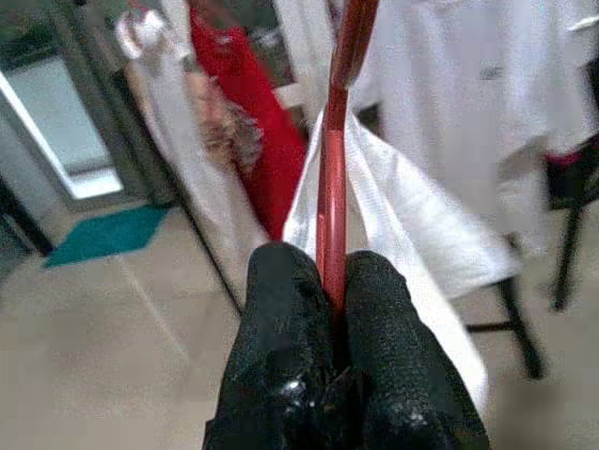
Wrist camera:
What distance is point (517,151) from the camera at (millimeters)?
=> Maybe 623 millimeters.
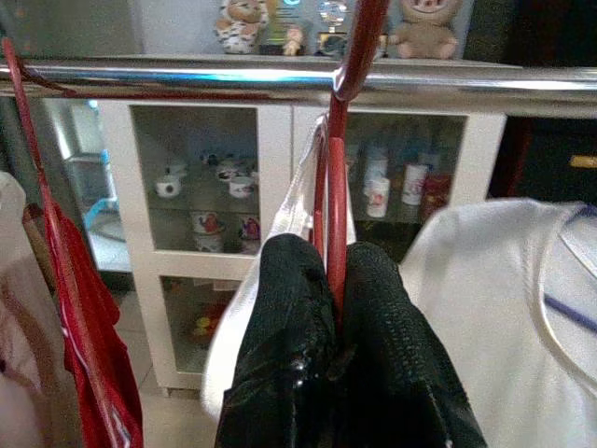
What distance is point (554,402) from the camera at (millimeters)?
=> Maybe 262 millimeters.
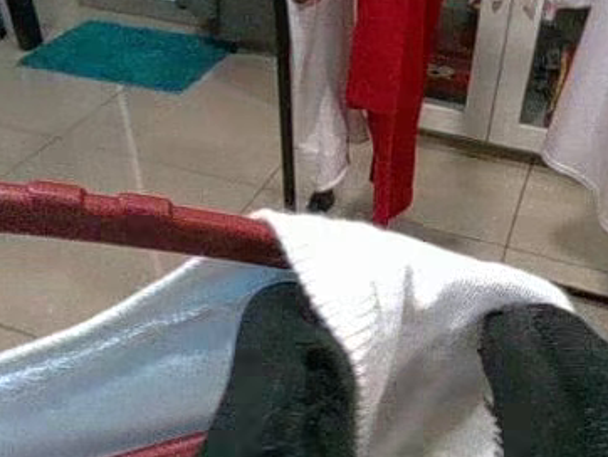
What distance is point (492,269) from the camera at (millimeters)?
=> Maybe 87 millimeters.
